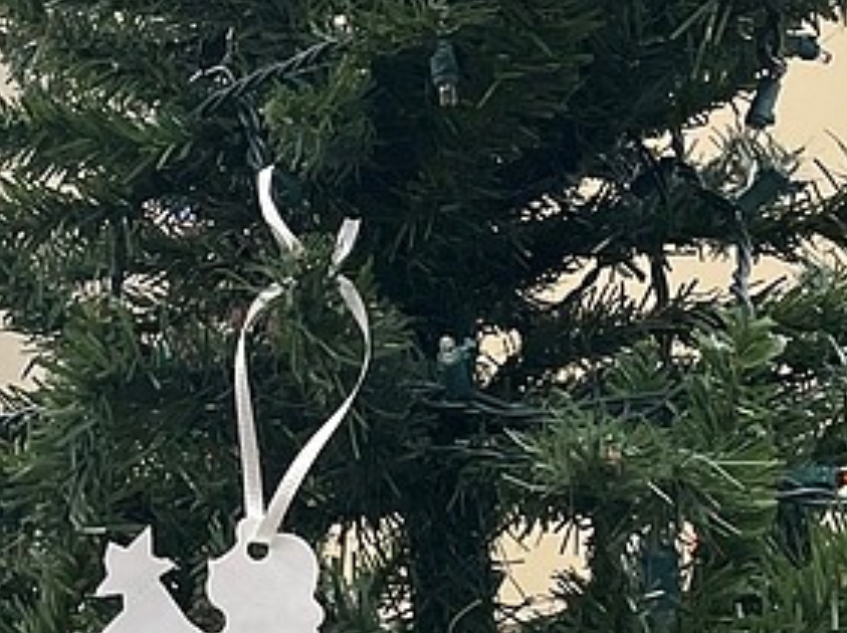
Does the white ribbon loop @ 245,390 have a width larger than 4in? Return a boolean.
False
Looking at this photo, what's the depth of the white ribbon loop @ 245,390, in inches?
53.1in
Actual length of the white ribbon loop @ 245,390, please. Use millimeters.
143mm
